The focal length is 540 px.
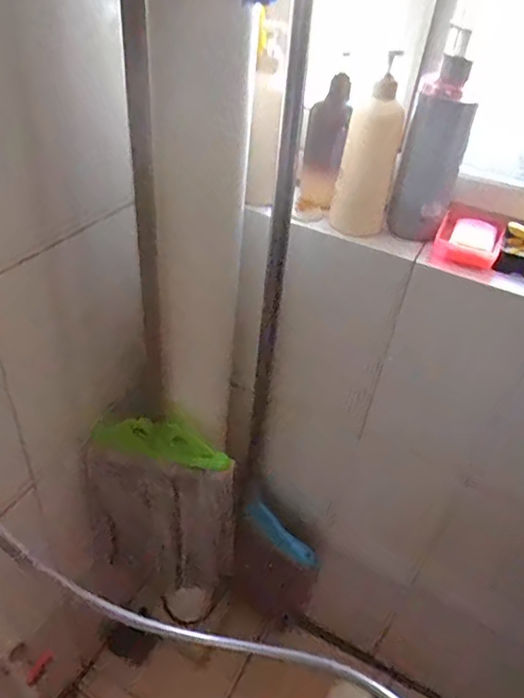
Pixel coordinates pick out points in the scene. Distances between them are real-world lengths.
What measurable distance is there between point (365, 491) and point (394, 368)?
248 mm

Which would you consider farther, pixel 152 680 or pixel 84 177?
pixel 152 680

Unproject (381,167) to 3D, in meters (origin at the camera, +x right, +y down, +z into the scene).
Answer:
(0.146, -0.221, 0.661)

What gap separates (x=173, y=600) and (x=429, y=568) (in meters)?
0.55

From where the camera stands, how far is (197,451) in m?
0.79

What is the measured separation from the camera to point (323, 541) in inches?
41.31

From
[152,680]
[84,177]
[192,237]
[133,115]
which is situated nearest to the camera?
[133,115]

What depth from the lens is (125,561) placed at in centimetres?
112.7

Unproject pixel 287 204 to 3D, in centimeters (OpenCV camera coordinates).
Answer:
(2.8, -16.3, 60.8)

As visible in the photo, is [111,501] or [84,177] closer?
[84,177]

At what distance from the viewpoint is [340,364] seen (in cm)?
83.0

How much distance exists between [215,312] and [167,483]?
274 mm

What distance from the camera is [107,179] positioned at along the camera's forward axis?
2.016 ft

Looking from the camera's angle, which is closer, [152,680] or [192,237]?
[192,237]

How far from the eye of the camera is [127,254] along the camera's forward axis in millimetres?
666

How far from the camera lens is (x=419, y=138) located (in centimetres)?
66.1

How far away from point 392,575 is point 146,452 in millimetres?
541

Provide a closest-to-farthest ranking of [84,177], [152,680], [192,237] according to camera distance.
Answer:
[84,177] < [192,237] < [152,680]

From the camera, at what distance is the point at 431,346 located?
0.74m

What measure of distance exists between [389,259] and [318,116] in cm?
21.0

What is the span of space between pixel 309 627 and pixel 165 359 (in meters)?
0.78

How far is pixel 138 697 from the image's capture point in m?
1.06

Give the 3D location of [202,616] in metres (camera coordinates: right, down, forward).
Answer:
(-0.126, 0.572, 1.158)
